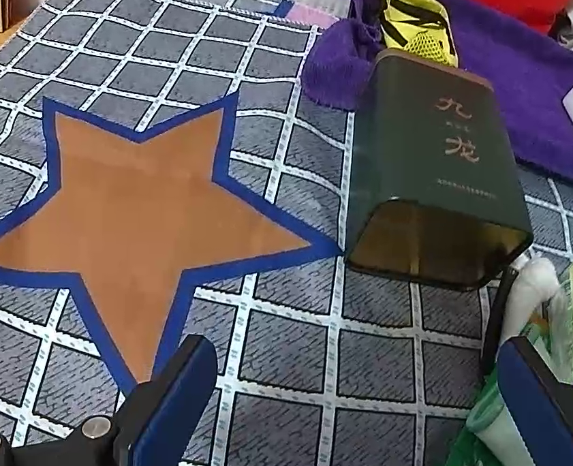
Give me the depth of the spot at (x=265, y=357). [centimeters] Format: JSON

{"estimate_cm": 17.7}

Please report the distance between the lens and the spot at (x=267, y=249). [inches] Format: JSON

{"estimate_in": 8.1}

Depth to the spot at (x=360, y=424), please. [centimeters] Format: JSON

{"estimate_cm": 16.6}

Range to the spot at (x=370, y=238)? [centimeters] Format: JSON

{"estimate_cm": 18.7}

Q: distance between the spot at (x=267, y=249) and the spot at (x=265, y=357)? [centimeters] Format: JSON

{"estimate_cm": 5.4}

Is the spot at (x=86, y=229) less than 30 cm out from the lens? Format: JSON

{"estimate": true}

